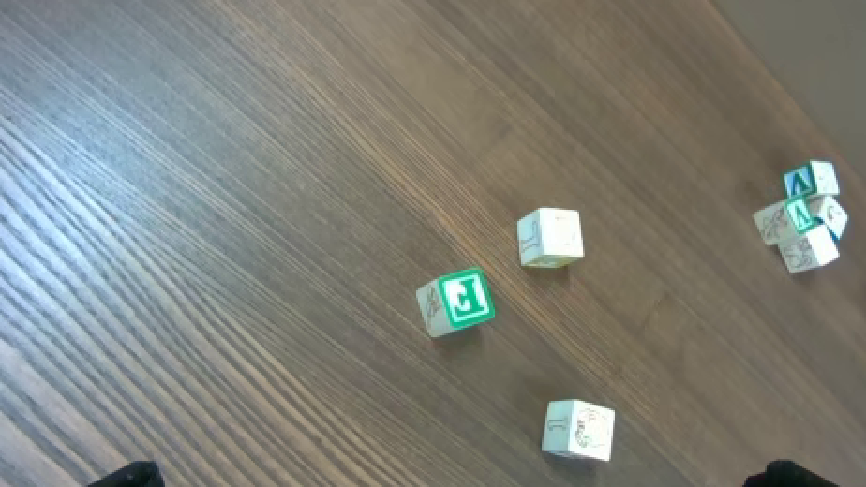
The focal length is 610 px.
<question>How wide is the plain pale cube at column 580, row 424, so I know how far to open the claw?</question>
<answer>3.8 centimetres</answer>
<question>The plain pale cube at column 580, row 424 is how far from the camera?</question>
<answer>34.8 centimetres</answer>
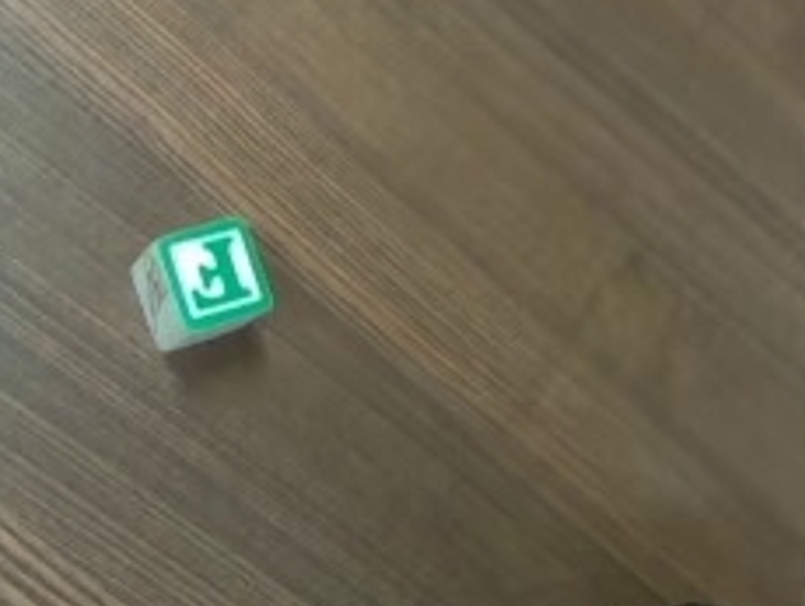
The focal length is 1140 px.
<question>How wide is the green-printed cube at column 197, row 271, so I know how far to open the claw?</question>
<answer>3.8 centimetres</answer>
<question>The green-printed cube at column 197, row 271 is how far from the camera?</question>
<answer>33.1 centimetres</answer>
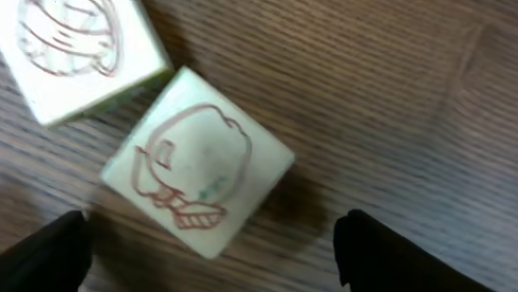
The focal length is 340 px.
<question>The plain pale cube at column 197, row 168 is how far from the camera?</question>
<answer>7.2 centimetres</answer>
